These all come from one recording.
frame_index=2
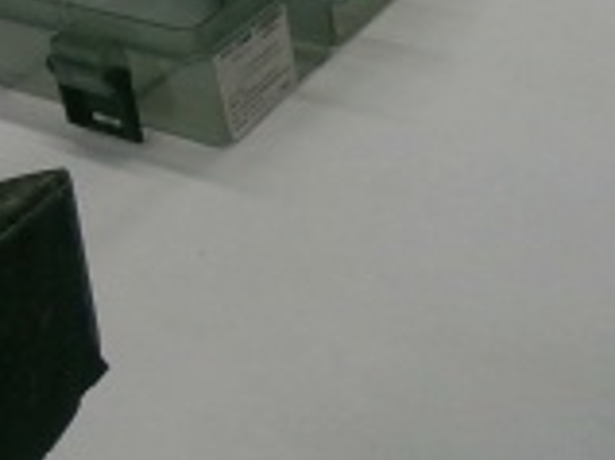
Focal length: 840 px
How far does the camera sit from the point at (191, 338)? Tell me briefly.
20.6 centimeters or so.

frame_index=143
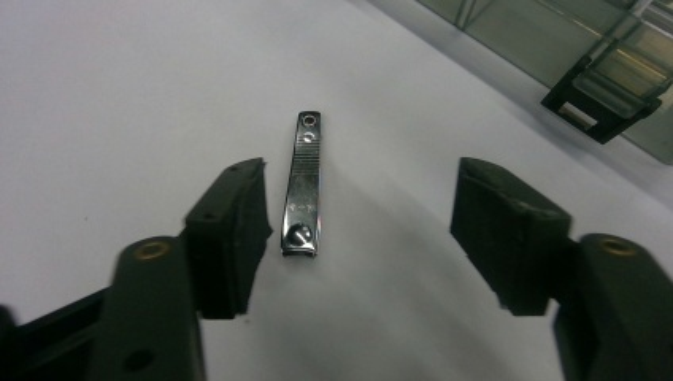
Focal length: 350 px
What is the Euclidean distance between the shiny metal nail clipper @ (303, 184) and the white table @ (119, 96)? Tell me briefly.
Somewhere around 9.2 centimeters.

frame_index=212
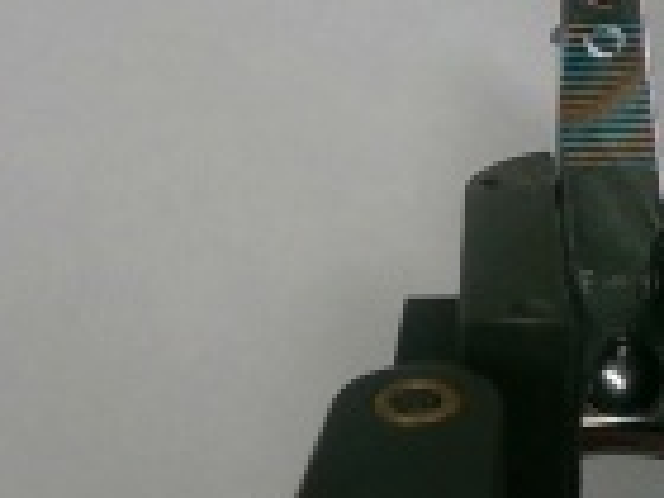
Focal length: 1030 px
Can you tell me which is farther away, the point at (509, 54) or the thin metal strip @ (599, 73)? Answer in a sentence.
My answer is the point at (509, 54).

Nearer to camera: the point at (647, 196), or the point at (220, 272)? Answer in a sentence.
The nearer one is the point at (647, 196).

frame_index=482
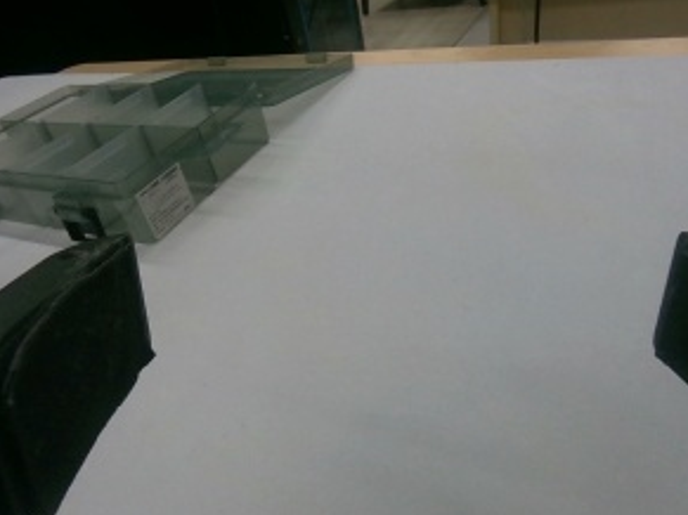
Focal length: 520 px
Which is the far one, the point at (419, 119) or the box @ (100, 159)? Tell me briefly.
Looks like the point at (419, 119).

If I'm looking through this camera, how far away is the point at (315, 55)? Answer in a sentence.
That's 47.2 centimeters.

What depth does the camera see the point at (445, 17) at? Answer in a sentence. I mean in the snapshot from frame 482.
The camera is 287.2 centimeters from the point at (445, 17).

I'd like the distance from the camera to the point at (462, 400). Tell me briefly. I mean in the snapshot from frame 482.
Close to 17.1 centimeters.

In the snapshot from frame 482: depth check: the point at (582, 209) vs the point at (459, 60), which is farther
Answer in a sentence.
The farther one is the point at (459, 60).

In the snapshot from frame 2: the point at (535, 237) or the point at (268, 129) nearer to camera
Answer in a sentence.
The point at (535, 237) is nearer the lens.

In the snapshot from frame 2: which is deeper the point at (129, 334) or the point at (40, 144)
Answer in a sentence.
It would be the point at (40, 144).

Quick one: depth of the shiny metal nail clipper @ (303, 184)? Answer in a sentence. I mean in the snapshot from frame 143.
I'd say 12.0 centimeters.

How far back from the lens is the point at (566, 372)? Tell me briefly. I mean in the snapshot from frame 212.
About 7.7 centimeters.

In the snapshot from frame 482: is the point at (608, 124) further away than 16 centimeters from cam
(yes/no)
yes

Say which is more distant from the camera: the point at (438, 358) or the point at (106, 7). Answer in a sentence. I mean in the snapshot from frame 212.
It would be the point at (106, 7).

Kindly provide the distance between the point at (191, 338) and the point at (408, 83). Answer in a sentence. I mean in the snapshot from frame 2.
My estimate is 11.8 centimeters.

